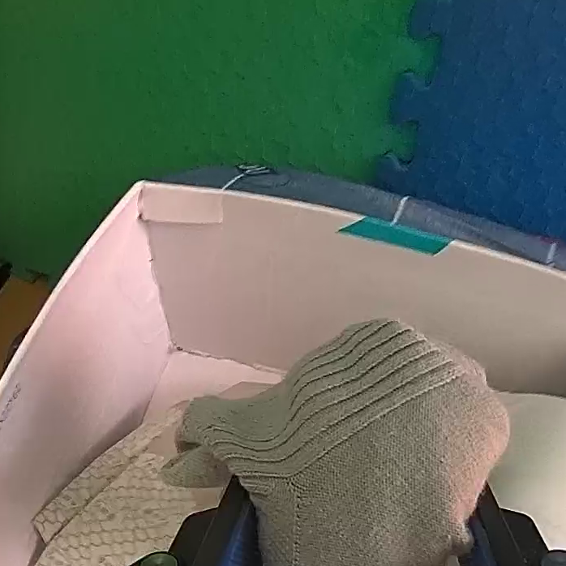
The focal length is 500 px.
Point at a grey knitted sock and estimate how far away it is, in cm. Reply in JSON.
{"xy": [365, 462], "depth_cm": 9.8}
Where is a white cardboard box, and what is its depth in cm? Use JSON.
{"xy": [194, 286], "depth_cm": 22.1}
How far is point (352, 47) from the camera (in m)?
0.32
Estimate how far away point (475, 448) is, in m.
0.10
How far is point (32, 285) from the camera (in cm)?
58.4
